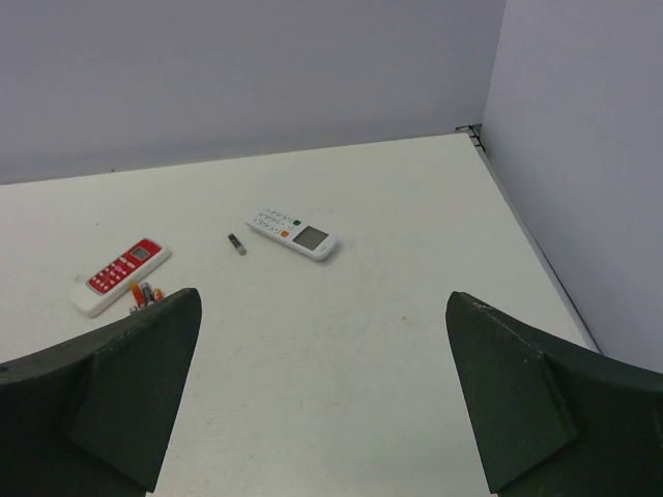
I want to know how far the lone battery seen at [237, 243] is from the camera.
=> approx. 0.571 m
What distance separates pixel [178, 15] from the camera?
=> approx. 0.579 m
What's the camera depth reading for pixel [452, 426]?
=> approx. 0.384 m
How much more distant from the viewpoint is pixel [550, 244] than pixel [25, 470]?
=> approx. 0.468 m
What's the range from the camera to pixel [317, 368]?
=> approx. 0.438 m
Checking: how far is pixel [296, 335] from my camera right now?
=> approx. 0.468 m
Determine the distance from pixel [178, 15] to the lone battery seen at [237, 243].
=> approx. 0.340 m
